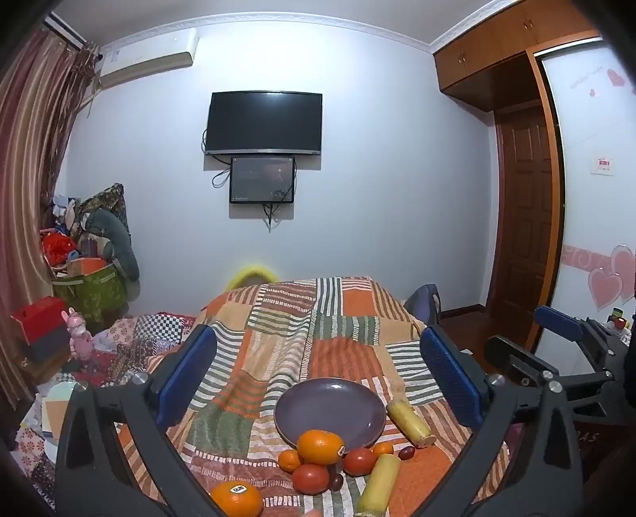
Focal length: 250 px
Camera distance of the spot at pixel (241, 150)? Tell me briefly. That's 1323 mm.
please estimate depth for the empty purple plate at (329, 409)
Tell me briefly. The depth is 384 mm.
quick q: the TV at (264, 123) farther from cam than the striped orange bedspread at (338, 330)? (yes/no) yes
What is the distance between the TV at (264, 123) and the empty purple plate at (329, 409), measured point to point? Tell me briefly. It comes to 1483 mm.
